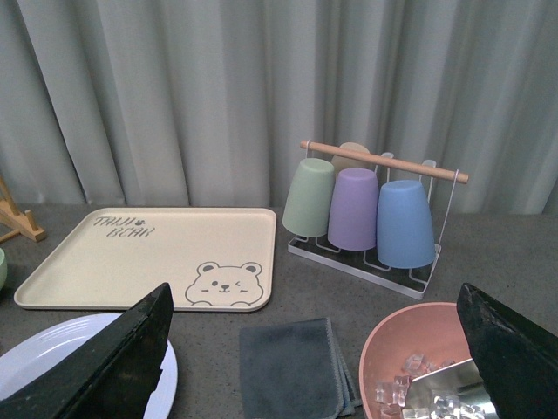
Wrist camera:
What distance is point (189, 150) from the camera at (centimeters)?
69.8 cm.
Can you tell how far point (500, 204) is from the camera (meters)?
0.736 m.
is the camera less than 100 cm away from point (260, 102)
Yep.
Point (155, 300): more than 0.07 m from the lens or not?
Yep.
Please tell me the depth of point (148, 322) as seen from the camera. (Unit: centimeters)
8.3 cm.
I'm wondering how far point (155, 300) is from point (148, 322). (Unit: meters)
0.006 m.
